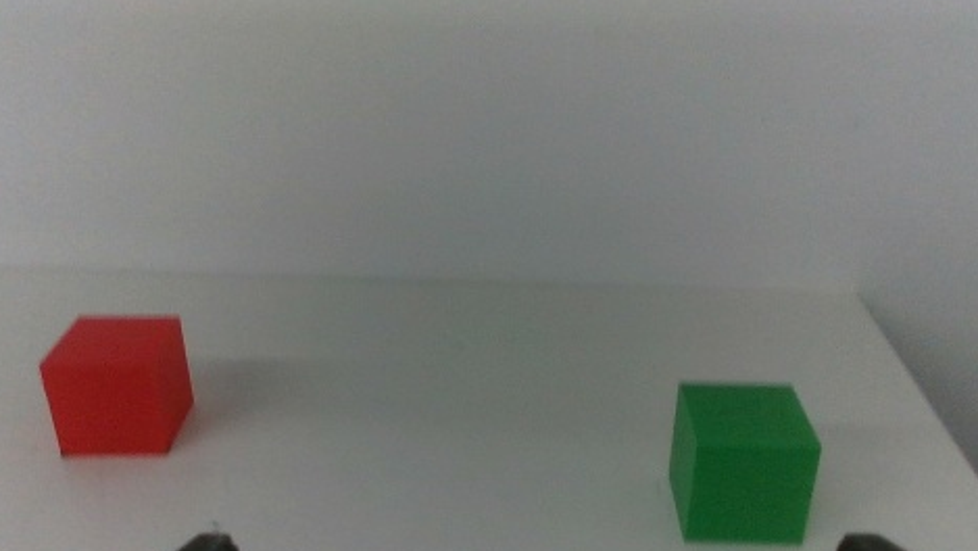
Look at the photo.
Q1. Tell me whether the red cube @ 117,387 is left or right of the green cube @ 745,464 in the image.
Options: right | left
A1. left

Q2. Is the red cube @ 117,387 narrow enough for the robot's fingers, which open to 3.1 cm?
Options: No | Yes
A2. No

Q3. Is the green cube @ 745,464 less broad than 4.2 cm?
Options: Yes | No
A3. No

